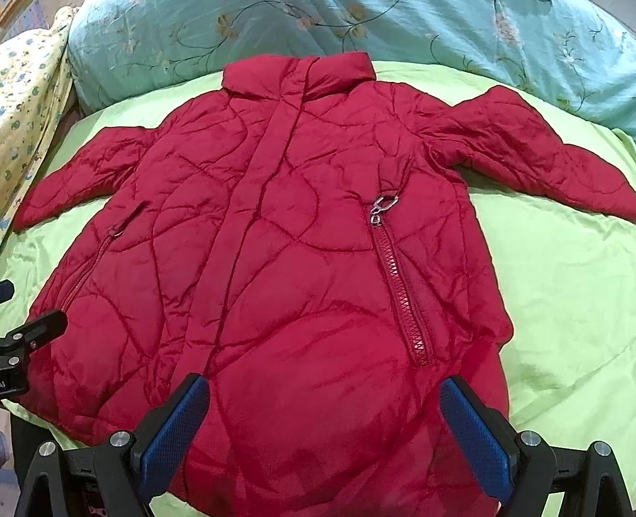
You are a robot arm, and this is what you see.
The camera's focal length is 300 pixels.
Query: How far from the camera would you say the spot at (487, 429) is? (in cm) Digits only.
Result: 6.8
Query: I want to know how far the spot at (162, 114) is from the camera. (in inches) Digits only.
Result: 20.0
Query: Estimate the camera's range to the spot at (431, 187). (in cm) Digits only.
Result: 27.4
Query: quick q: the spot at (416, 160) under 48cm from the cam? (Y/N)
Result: Y
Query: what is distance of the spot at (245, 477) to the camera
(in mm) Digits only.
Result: 144
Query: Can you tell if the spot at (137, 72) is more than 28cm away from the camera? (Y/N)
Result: Y
